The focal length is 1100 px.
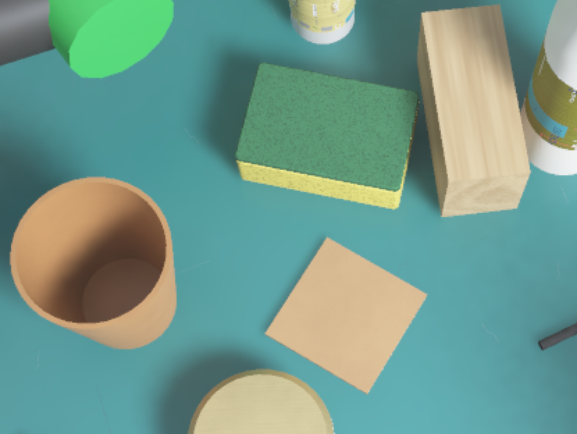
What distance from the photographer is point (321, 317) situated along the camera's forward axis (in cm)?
68.6

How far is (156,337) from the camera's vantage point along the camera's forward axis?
688mm

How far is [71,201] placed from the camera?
635 millimetres

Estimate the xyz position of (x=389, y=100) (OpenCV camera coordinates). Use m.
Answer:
(0.064, -0.073, 0.699)

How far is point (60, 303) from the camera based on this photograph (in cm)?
65.8

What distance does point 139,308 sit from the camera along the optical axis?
1.956 feet

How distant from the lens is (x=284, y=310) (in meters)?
0.69

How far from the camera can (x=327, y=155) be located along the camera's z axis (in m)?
0.69

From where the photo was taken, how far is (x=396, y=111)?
2.284ft

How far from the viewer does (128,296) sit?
69.8 centimetres

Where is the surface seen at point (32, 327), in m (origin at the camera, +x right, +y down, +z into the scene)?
(-0.158, 0.069, 0.699)
